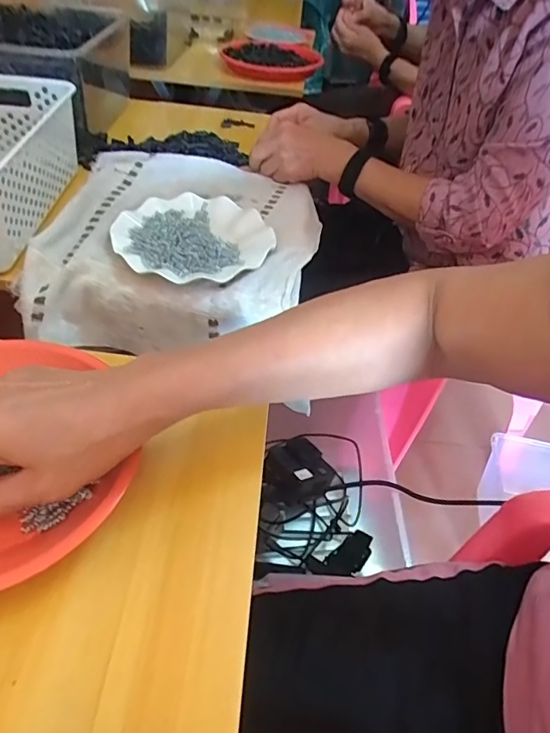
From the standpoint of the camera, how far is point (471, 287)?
32.5 centimetres

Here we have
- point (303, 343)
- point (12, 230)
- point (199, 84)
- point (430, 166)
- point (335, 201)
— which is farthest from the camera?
point (199, 84)

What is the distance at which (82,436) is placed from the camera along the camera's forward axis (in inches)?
10.64

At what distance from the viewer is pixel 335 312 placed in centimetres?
33.8

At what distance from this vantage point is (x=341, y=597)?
0.44 m

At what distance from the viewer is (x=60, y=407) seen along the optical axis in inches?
10.59

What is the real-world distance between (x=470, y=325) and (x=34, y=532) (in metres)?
0.31

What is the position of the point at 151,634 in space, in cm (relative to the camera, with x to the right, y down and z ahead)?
(-6.9, 14.9, 27.6)

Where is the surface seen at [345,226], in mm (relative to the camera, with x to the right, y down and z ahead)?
(116, -230, 814)

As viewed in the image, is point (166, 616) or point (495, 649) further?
point (495, 649)

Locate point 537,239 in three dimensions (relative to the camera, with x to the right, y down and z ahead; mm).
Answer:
(360, -174, 680)

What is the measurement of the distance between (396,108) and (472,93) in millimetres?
559

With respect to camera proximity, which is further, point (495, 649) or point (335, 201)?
point (335, 201)

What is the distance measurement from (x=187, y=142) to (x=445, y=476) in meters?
0.84

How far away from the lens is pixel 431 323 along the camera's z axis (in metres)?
0.34

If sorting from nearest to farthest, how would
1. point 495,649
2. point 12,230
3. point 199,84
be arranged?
point 495,649 < point 12,230 < point 199,84

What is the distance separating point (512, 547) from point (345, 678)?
0.18m

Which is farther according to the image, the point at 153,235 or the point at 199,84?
the point at 199,84

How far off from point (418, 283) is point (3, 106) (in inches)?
25.71

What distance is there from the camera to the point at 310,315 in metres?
0.34

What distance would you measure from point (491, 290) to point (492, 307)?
0.035ft

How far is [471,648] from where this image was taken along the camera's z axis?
40.0cm

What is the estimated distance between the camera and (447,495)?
42.88 inches
